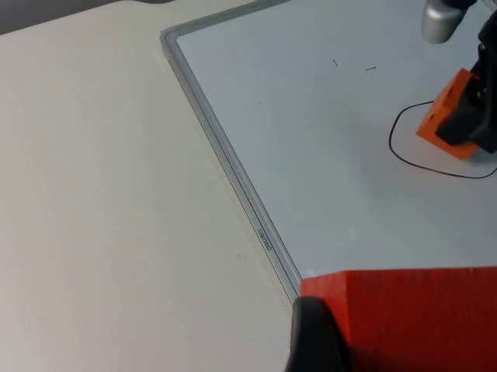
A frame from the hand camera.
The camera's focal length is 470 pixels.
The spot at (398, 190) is 0.0 cm above the table.
